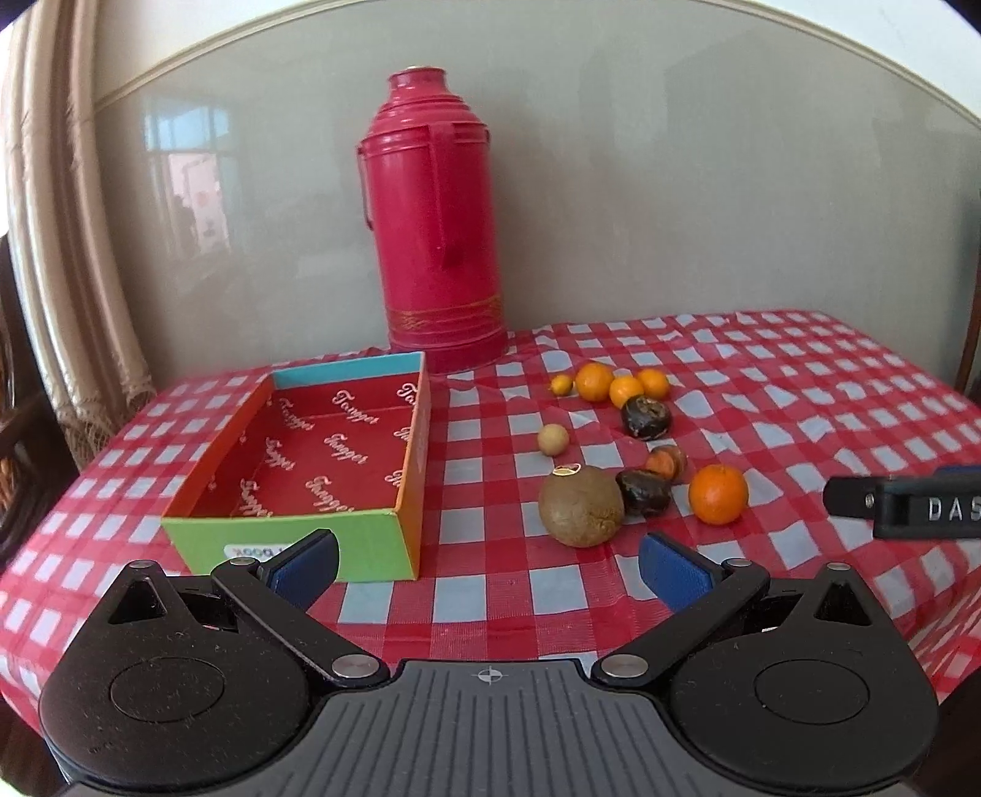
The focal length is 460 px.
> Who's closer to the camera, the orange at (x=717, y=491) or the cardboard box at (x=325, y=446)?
the orange
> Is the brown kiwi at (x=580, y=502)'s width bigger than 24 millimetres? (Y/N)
Y
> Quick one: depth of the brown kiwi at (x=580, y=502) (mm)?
roughly 260 millimetres
